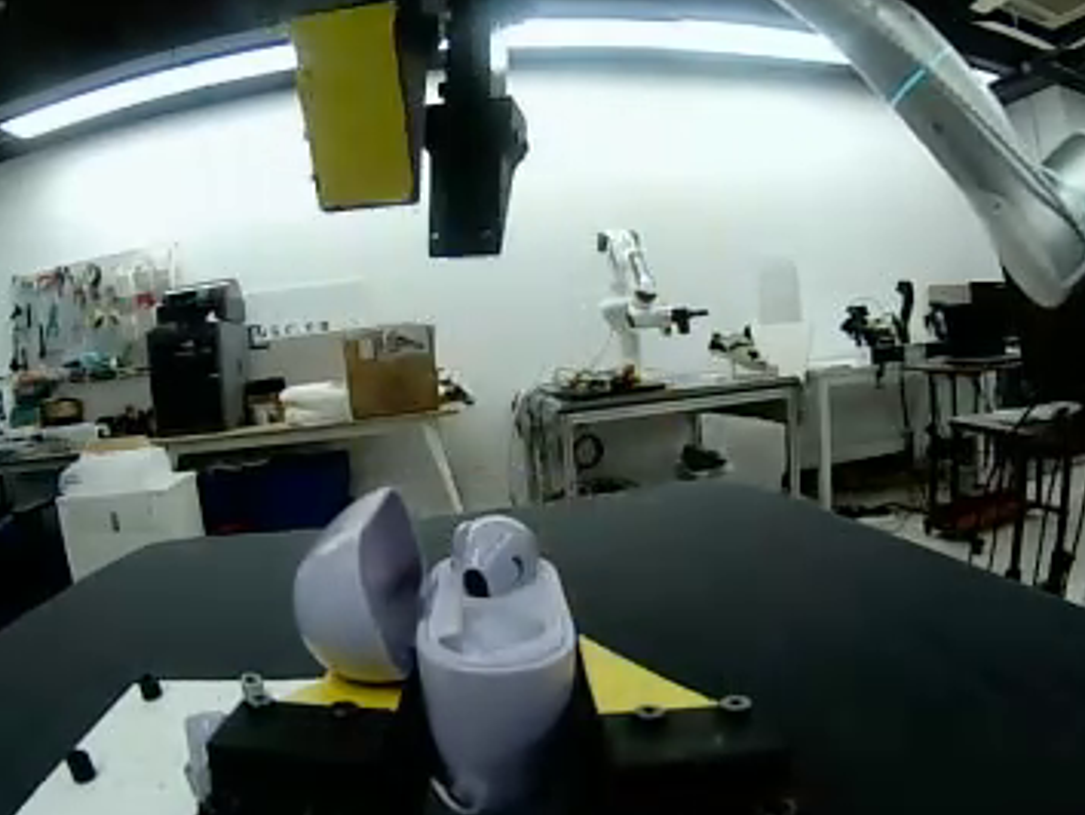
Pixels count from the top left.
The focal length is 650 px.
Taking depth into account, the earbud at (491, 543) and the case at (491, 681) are 2.7 cm apart.
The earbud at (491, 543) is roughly 1.4 cm across.
